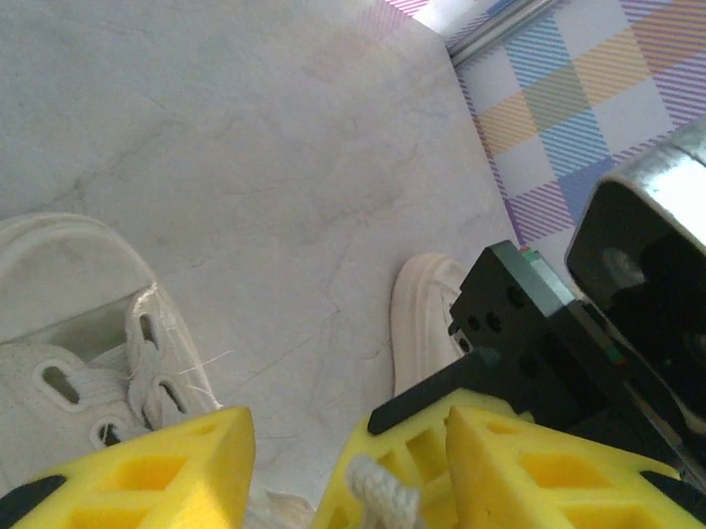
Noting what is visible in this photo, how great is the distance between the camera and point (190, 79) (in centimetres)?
31.9

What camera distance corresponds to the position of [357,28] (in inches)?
21.44

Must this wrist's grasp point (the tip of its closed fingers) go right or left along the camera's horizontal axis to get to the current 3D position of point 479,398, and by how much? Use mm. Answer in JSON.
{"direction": "right", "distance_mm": 32}

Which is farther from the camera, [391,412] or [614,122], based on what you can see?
[614,122]

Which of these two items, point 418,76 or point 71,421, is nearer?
point 71,421

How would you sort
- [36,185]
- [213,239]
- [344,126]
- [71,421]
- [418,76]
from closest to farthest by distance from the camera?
[71,421], [36,185], [213,239], [344,126], [418,76]

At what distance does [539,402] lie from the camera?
10.8 cm

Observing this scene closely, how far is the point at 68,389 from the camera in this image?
162 millimetres

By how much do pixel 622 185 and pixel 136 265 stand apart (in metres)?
0.190

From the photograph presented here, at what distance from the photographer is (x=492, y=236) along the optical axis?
0.650 meters

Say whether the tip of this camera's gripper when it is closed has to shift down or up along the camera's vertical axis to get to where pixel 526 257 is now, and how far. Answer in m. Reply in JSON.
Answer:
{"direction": "up", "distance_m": 0.038}

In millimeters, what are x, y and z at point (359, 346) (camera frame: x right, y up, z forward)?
(10, -67, 361)

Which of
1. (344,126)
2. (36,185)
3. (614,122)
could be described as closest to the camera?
(36,185)

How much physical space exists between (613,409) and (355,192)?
34.7 cm

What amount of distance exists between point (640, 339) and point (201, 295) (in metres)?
0.236

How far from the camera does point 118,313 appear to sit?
7.20 inches

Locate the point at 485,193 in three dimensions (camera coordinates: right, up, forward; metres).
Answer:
(0.221, 0.115, 0.687)

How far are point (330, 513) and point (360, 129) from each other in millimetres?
425

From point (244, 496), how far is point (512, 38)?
0.887 m

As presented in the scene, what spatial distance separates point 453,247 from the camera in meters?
0.545

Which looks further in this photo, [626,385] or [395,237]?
[395,237]

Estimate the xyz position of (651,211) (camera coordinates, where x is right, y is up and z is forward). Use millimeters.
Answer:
(49, 9, 69)

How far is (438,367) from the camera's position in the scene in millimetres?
351

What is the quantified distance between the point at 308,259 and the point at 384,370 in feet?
0.387

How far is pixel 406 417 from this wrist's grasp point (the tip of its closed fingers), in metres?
0.020

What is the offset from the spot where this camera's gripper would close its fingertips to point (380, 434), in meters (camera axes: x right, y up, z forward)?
(0.007, -0.007, 0.014)

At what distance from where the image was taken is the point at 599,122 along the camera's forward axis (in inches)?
27.56
